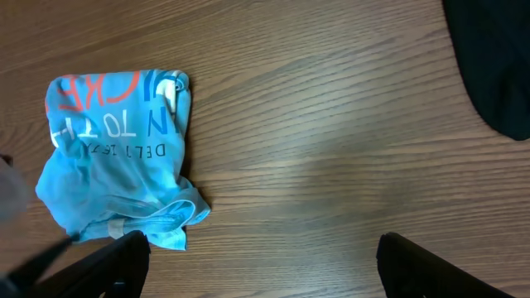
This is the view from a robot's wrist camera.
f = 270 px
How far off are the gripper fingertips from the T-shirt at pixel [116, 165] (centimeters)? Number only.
30.5
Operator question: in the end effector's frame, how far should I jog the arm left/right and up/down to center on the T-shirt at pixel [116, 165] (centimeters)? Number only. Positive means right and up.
[-18.6, -9.0]
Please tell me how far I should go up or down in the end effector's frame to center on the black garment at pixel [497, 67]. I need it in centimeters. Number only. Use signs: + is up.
3.3
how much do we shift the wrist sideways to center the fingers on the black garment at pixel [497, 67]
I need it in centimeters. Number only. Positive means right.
23.9
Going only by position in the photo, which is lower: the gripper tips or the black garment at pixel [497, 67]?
the gripper tips
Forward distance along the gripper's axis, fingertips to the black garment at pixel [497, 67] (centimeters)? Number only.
21.2
